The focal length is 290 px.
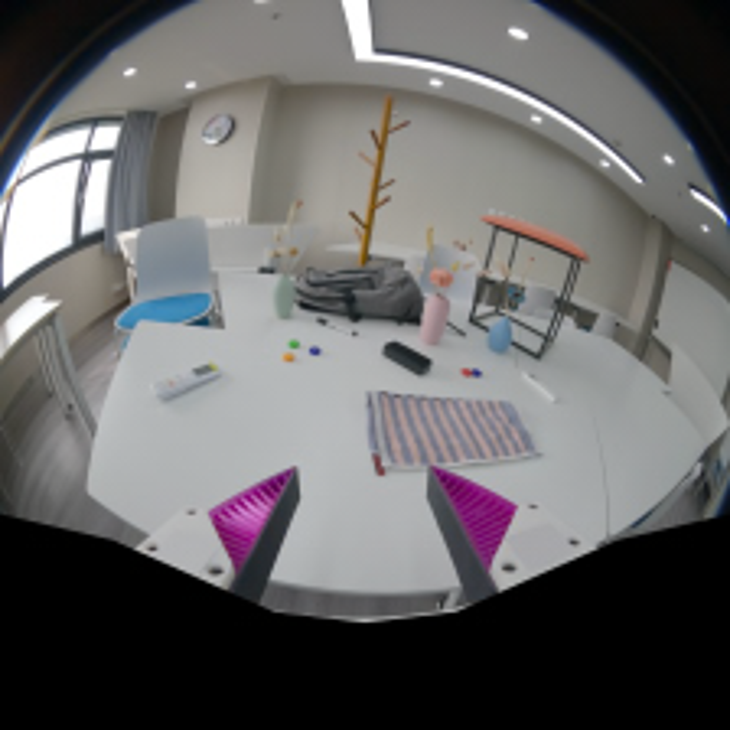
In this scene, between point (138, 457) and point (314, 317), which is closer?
point (138, 457)

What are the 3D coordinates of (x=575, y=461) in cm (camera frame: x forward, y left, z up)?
(48.1, -47.1, -21.8)

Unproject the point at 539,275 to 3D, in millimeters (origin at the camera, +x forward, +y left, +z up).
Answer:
(2811, -2063, 1051)

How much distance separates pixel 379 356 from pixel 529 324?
99.3cm

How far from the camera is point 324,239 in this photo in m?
2.790

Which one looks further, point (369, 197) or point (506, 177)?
point (506, 177)

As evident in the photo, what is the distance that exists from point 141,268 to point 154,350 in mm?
757

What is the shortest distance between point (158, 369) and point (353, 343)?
0.534 metres

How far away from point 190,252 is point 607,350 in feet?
7.927

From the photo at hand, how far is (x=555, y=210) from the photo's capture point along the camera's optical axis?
2.359 meters

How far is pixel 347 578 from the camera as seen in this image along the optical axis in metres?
0.270

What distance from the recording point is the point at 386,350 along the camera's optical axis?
751mm

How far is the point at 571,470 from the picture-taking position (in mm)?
453

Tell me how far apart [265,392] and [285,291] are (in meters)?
0.402

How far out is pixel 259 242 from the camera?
1635 mm

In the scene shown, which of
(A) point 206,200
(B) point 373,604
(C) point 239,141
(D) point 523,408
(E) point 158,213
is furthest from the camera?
(E) point 158,213

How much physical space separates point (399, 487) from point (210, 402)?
0.386 m

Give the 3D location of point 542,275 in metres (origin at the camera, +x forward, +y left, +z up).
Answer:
(2.802, -2.109, 1.055)

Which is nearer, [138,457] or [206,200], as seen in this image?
[138,457]

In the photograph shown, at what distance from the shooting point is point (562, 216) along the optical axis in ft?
7.799

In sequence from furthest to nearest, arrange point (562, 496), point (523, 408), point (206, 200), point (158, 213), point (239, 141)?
point (158, 213) > point (206, 200) > point (239, 141) > point (523, 408) > point (562, 496)

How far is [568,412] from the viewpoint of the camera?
64.9cm

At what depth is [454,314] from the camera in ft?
3.917
